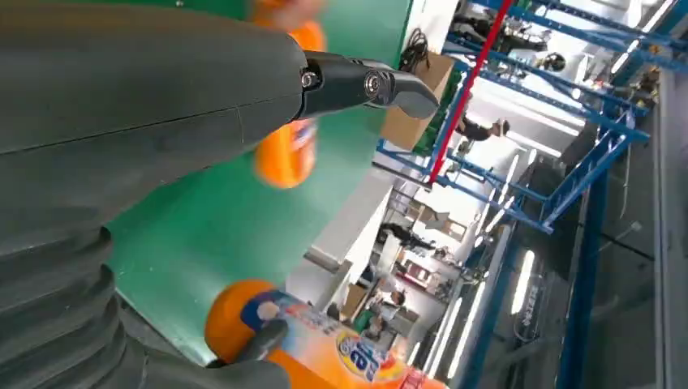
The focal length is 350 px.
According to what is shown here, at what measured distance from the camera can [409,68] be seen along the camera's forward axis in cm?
94.3

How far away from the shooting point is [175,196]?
39.7 centimetres

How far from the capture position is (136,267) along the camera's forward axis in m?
0.392

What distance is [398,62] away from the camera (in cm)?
89.0

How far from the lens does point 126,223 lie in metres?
0.352
